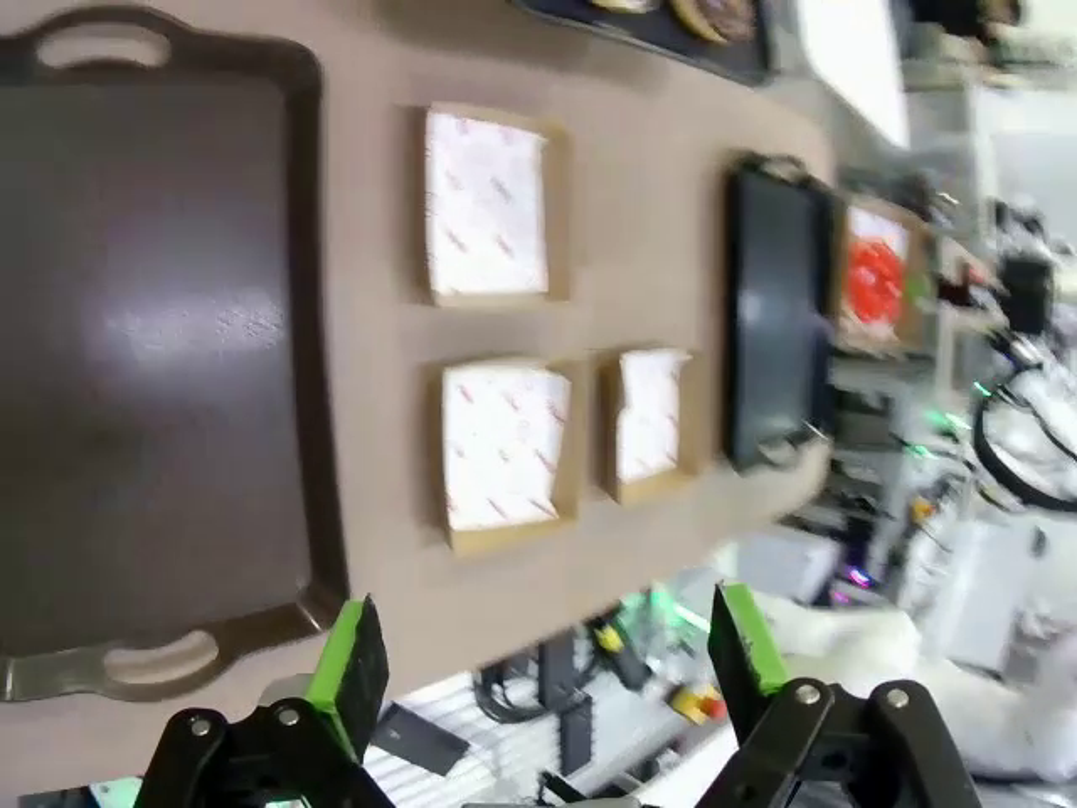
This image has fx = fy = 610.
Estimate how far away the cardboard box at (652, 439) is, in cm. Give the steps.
Real size ~ 15.9 cm
Opposite edges: (651, 345), (654, 497)
Size in the image = sqrt((654 - 651)**2 + (497 - 345)**2) = 152 px
Distance = focal length * real size / size in the image = 610 * 15.9 / 152 = 63.8 cm
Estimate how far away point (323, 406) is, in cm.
36.9
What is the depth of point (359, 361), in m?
0.41
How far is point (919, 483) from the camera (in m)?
2.10
